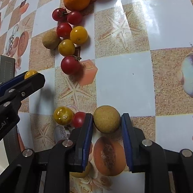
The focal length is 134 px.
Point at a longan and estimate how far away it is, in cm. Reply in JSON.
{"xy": [106, 119], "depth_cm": 11.1}
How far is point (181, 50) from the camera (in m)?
0.12
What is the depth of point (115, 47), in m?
0.14
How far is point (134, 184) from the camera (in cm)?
12.4
